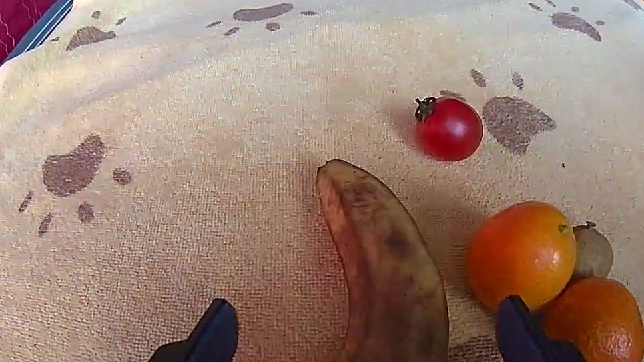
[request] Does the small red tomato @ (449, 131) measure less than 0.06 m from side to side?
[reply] Yes.
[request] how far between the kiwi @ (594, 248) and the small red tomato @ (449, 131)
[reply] 7.7 cm.
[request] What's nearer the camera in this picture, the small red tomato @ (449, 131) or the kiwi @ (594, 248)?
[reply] The kiwi.
